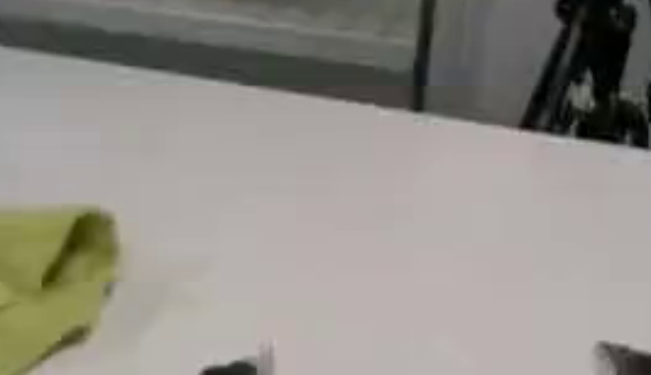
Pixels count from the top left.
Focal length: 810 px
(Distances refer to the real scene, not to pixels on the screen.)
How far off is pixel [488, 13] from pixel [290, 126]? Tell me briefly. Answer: About 104.1cm, straight-line.
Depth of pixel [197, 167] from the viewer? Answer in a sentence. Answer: The depth is 51.4cm.
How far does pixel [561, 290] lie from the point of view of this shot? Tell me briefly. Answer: Looks like 39.4cm.
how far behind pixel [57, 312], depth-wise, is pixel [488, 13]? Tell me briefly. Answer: Looks like 118.0cm.
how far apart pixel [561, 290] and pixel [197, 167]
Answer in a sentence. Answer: The distance is about 23.8cm.
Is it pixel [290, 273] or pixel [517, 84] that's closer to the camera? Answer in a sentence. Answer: Pixel [290, 273] is closest.
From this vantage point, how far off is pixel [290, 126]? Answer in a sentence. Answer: The camera is 59.1cm from pixel [290, 126].
